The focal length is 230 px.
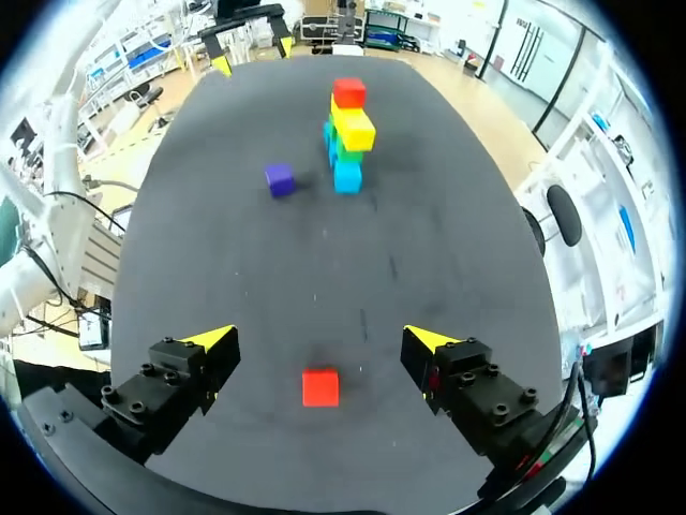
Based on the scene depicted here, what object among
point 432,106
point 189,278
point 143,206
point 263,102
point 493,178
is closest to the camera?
point 189,278

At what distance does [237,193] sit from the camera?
28.2 centimetres

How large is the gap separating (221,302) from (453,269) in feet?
0.90

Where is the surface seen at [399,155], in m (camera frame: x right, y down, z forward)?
(0.111, -0.150, 0.323)

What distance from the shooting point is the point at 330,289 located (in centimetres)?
23.4

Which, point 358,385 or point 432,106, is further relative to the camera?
point 432,106

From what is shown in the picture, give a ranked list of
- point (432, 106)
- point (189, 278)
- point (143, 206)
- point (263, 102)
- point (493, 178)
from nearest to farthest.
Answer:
1. point (189, 278)
2. point (143, 206)
3. point (493, 178)
4. point (263, 102)
5. point (432, 106)

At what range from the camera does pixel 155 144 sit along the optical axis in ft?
4.75

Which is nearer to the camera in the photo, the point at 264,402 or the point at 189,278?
the point at 264,402

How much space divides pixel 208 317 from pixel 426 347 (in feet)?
0.72

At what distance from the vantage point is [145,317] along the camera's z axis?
0.680 feet

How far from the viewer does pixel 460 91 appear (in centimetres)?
199.5

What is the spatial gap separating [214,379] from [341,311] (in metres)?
0.16

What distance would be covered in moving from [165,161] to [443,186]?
0.48 meters

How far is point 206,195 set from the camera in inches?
11.06

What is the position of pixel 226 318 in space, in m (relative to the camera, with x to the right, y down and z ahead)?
(-0.108, 0.072, 0.216)

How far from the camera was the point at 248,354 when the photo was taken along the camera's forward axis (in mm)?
202

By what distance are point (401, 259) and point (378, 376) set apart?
0.13 m

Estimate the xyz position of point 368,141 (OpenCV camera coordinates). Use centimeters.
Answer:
(4.3, -11.9, 22.5)

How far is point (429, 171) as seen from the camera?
1.026 feet

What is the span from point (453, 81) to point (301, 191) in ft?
11.37

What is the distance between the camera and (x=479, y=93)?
208.7 centimetres

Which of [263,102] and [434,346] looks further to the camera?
[263,102]
